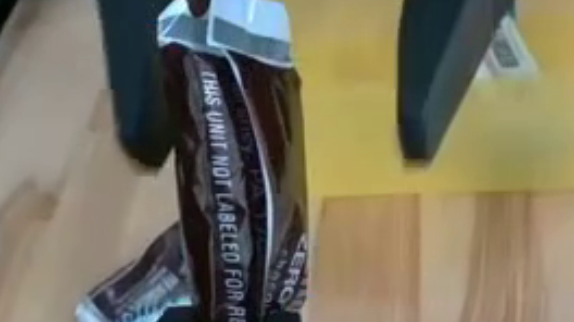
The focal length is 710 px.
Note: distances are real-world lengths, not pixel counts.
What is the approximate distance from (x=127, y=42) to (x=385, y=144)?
0.184 metres

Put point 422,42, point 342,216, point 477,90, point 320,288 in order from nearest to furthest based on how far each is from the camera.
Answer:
point 422,42
point 477,90
point 320,288
point 342,216

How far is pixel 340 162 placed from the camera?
0.988ft

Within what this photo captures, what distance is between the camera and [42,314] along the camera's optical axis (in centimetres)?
30.6

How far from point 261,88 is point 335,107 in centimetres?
18.4

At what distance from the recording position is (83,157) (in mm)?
374

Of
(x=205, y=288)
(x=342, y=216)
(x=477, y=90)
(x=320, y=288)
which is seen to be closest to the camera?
(x=205, y=288)

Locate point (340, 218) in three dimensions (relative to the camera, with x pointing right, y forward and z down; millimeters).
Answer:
(22, 312, 25)

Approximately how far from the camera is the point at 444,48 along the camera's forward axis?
0.107 metres

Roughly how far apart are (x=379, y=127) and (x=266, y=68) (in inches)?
7.53

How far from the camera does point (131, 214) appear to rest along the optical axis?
338 mm

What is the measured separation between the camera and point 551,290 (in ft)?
0.890

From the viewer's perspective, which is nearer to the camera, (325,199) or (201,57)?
(201,57)

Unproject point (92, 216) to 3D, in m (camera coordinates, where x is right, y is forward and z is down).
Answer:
(-0.097, 0.342, 0.027)

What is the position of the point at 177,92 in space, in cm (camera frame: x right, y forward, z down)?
(-1.5, 9.4, -0.9)

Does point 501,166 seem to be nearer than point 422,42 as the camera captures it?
No

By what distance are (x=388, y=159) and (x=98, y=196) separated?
14.6 centimetres

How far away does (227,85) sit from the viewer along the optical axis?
9.3 centimetres

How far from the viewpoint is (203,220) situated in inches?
3.48

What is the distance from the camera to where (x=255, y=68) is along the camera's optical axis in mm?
95

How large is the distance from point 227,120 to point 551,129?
21.2 cm

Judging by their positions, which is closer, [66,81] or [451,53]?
[451,53]

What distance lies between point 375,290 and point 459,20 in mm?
190
